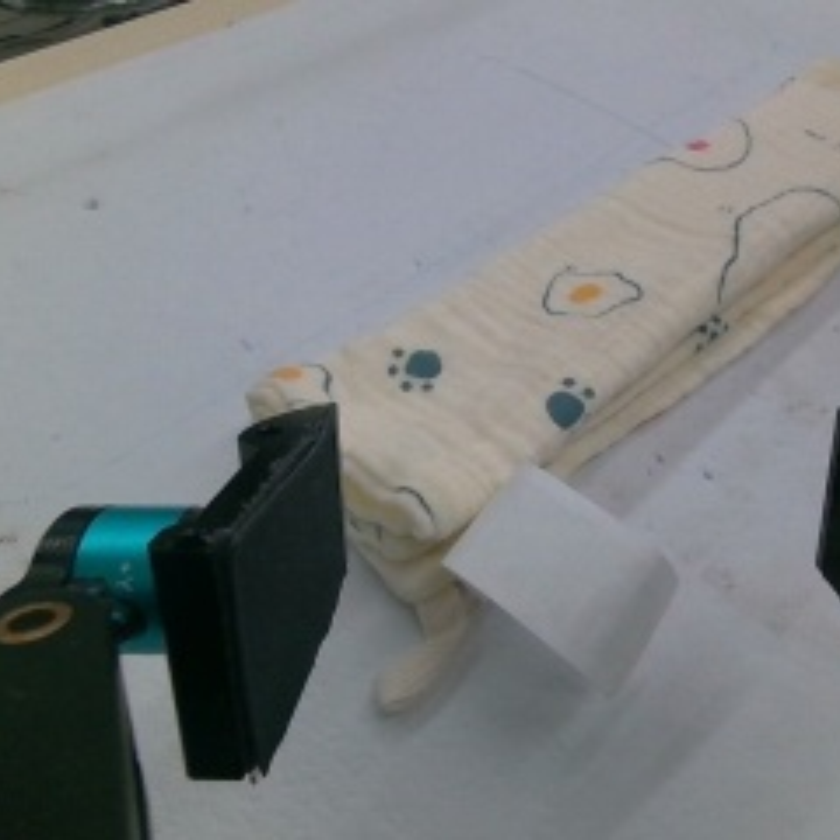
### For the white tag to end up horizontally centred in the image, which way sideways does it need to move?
Left.

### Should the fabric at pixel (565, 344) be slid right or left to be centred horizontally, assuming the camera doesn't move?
Left.

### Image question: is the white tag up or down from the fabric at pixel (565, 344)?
Down.

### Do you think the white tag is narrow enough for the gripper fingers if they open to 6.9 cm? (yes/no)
Yes.

